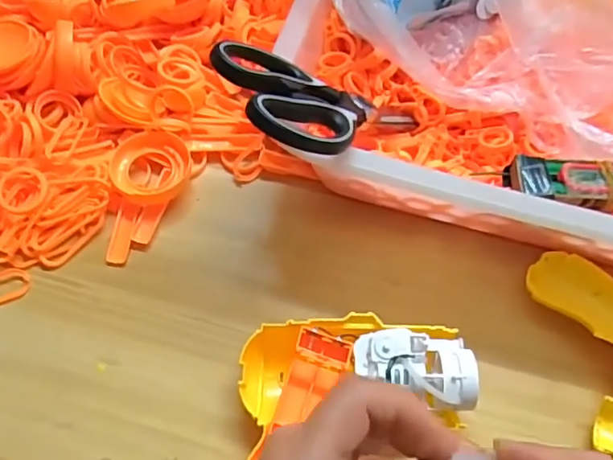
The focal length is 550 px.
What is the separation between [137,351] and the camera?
1.188 feet

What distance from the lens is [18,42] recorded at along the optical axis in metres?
0.438

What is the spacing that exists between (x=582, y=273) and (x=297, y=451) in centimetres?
25.0

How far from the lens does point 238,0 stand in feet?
1.577

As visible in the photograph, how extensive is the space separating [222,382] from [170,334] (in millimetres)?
47

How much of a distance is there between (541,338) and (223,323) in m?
0.206

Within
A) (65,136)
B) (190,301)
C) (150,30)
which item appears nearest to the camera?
(190,301)

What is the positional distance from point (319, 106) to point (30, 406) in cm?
25.6

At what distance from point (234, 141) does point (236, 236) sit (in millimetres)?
88

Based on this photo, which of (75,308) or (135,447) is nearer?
(135,447)

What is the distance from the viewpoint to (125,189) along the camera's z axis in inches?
15.85

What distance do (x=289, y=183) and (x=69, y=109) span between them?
19.0 cm

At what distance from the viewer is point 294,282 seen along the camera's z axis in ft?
1.259

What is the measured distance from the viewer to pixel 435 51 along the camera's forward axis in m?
0.416

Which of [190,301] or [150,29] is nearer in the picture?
[190,301]

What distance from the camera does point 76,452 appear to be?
331 mm

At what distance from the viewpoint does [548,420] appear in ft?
1.107

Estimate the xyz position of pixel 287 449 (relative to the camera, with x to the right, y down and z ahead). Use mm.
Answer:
(-8, 89, 223)

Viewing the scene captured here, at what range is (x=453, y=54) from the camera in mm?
418

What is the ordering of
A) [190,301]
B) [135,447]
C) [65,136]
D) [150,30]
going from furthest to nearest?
[150,30] > [65,136] > [190,301] > [135,447]

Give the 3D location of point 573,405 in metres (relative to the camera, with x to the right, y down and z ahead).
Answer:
(0.164, 0.108, 0.339)

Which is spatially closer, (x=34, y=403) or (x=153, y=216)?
(x=34, y=403)

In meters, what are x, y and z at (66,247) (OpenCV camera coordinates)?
(-0.173, 0.012, 0.398)
